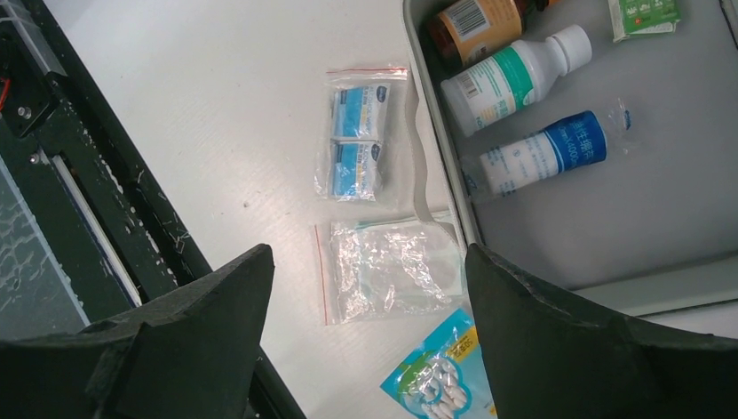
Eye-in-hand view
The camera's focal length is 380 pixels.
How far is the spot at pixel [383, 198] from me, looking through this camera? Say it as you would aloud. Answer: Thirty-three centimetres.
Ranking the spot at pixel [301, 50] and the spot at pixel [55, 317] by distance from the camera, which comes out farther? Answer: The spot at pixel [55, 317].
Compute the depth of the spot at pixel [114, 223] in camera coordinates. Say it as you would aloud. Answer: Forty-one centimetres.
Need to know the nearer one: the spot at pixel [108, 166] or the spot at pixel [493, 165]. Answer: The spot at pixel [493, 165].
